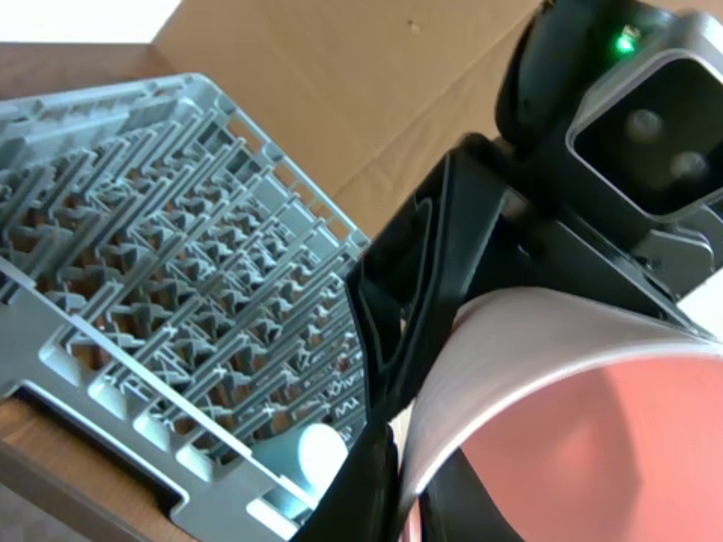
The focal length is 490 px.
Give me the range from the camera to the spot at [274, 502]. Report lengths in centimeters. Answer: That's 40.6 cm.
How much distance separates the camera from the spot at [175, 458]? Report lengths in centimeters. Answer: Somewhere near 38.1 cm.
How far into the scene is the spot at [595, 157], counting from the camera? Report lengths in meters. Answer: The depth is 0.143 m.
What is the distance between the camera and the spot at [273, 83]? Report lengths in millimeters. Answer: 897 mm, roughly.
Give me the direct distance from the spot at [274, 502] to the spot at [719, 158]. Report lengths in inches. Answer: Roughly 15.6 in.
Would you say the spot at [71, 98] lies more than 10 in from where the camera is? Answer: Yes
